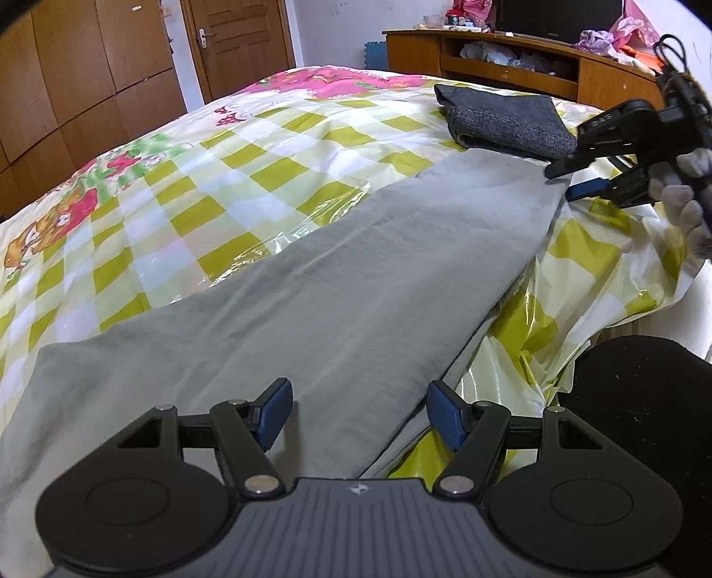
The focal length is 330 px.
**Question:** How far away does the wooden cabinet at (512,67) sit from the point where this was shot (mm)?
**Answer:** Relative to the camera, the wooden cabinet at (512,67) sits at a depth of 872 millimeters.

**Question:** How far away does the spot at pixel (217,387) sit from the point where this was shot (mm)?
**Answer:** Relative to the camera, the spot at pixel (217,387) sits at a depth of 168 millimeters.

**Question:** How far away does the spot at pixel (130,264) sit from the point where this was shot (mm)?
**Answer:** Relative to the camera, the spot at pixel (130,264) sits at a depth of 277 millimeters.

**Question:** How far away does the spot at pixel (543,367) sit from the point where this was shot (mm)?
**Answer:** Relative to the camera, the spot at pixel (543,367) sits at a depth of 183 millimeters.

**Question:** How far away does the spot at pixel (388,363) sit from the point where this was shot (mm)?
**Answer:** Relative to the camera, the spot at pixel (388,363) sits at a depth of 163 millimeters.

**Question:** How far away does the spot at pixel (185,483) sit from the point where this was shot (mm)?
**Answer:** Relative to the camera, the spot at pixel (185,483) sits at a depth of 55 millimeters.

